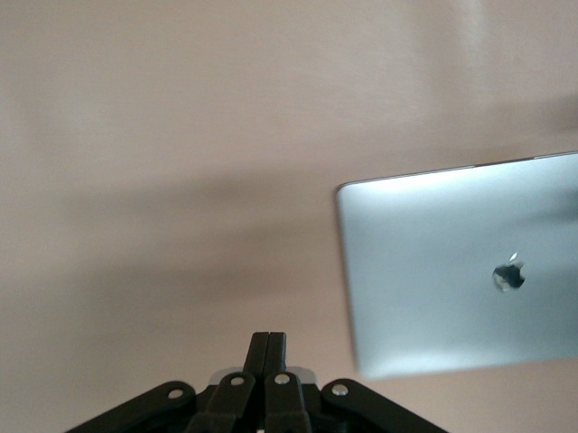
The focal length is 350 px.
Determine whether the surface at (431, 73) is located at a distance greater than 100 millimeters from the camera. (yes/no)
Yes.
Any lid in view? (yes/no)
Yes.
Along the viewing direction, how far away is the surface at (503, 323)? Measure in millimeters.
Approximately 353 millimeters.
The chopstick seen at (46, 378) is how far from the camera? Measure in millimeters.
Chopstick not found.
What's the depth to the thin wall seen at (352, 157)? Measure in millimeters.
Not in this picture.
